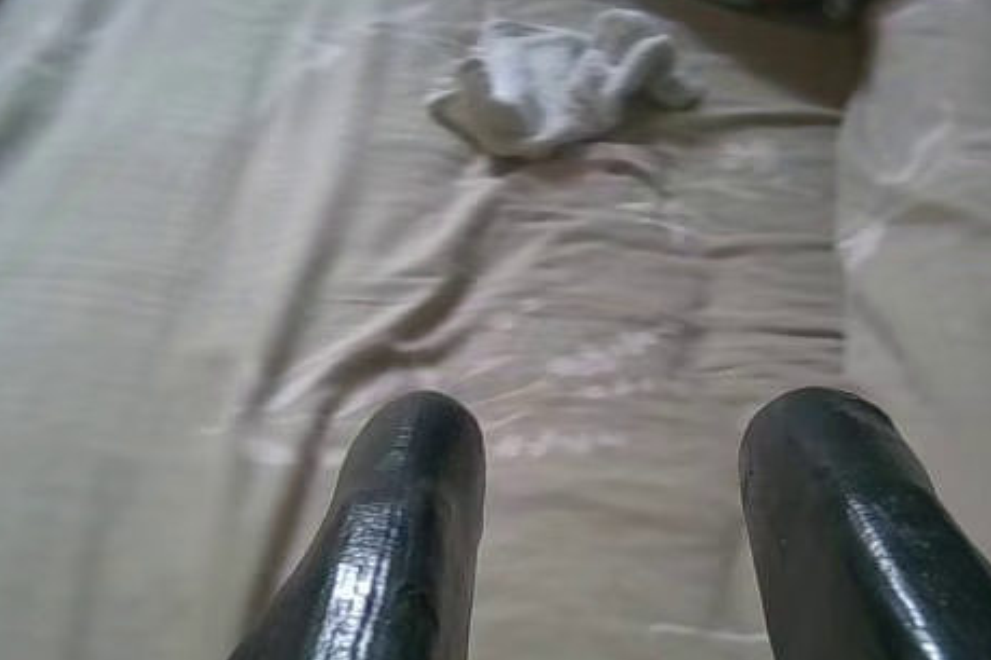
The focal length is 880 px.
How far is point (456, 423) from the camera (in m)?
0.093
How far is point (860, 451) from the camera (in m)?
0.084
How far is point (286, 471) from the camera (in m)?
0.422
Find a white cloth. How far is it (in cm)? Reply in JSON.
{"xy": [555, 80], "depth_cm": 63.3}
